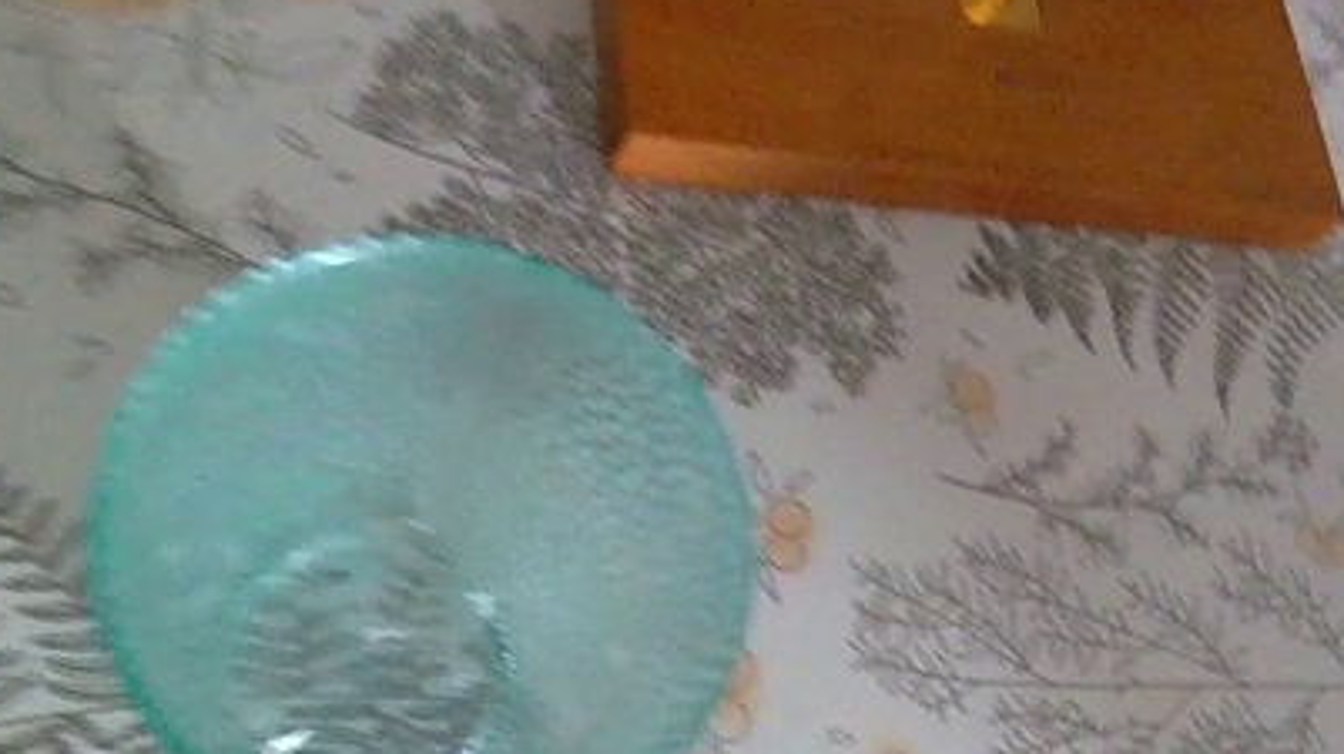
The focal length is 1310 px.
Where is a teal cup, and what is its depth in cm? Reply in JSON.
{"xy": [427, 537], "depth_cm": 23.8}
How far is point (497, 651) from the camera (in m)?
0.244
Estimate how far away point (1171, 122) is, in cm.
35.4
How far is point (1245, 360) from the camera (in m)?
0.359
